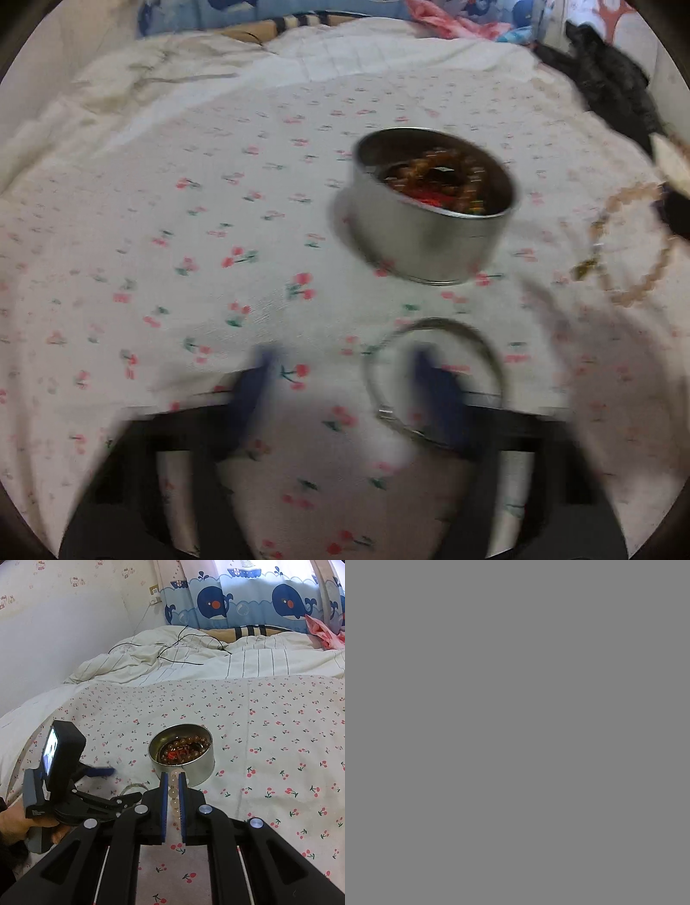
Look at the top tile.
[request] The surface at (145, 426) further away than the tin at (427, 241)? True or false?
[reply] False
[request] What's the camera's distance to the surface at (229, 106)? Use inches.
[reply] 11.2 inches
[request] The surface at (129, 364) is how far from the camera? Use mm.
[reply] 105 millimeters
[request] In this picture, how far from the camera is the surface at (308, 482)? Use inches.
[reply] 3.3 inches
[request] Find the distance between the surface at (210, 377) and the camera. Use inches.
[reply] 4.1 inches
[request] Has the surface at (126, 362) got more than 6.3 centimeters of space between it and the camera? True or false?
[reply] True
